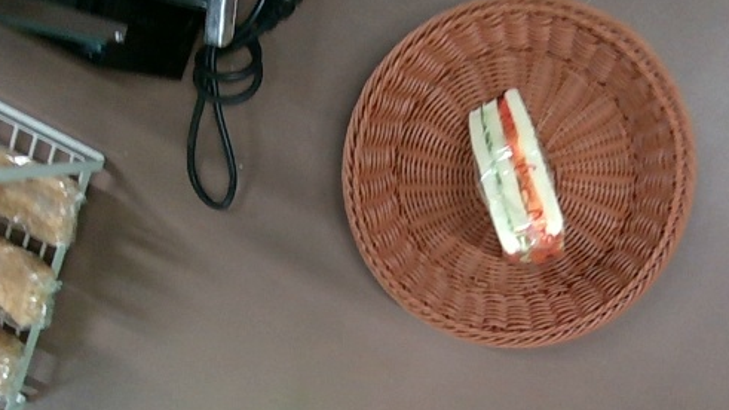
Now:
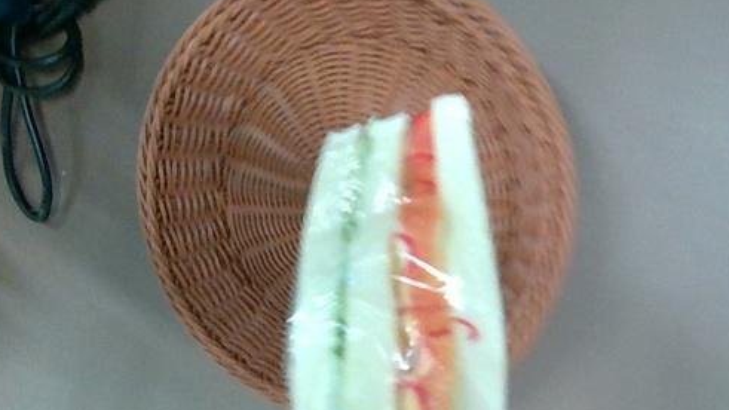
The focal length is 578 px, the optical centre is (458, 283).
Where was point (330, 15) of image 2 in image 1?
[500, 36]
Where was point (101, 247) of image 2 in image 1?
[276, 227]
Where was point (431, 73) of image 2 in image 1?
[573, 77]
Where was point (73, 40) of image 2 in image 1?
[257, 55]
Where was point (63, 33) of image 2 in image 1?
[244, 49]
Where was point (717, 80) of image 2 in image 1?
out of view
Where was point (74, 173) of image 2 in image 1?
[251, 166]
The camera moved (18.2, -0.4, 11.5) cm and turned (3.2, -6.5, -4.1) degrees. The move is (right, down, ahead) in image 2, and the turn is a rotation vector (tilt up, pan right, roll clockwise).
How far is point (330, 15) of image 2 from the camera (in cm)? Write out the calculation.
Match in image 1: (500, 36)
Lens distortion: small
With the camera's turn undone = (500, 36) rotated by (-3.2, 6.5, 4.1) degrees = (582, 76)
Parallax in x = 582 − 330 = 252 px
Pixels from centre = 582 − 458 = 124 px
Depth = (focal length × move right − pixels from centre × move ahead) ÷ parallax = (578 × 18.2 − 124 × 11.5) ÷ 252 = (10519.6 − 1426) ÷ 252 = 9093.6 ÷ 252 = 36.1 cm
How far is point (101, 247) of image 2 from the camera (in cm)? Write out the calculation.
Match in image 1: (276, 227)
Lens distortion: small
With the camera's turn undone = (276, 227) rotated by (-3.2, 6.5, 4.1) degrees = (350, 250)
Parallax in x = 350 − 101 = 249 px
Pixels from centre = 350 − 458 = -108 px
Depth = (focal length × move right − pixels from centre × move ahead) ÷ parallax = (578 × 18.2 − (-108) × 11.5) ÷ 249 = (10519.6 − (-1242)) ÷ 249 = 11761.6 ÷ 249 = 47.2 cm
